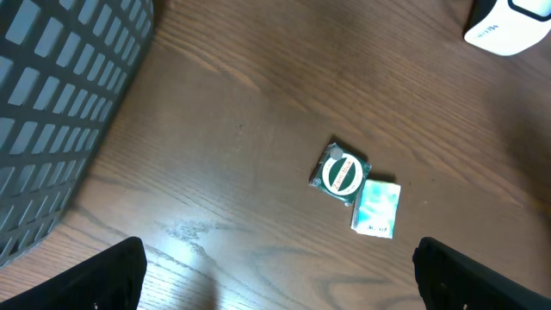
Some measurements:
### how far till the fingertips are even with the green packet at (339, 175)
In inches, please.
10.1in.

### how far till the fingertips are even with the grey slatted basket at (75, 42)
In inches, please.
6.1in.

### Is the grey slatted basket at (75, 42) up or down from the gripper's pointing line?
Up.

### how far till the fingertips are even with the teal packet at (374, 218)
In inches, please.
9.1in.

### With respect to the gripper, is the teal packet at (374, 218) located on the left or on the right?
Right.

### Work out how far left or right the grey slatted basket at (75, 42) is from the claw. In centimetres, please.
Left by 15.4cm.

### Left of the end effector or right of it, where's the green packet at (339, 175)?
Right.

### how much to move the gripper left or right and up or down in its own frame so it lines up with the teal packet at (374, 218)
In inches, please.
Right by 5.1in and down by 6.7in.

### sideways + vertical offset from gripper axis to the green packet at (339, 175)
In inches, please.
Right by 3.3in and down by 4.6in.

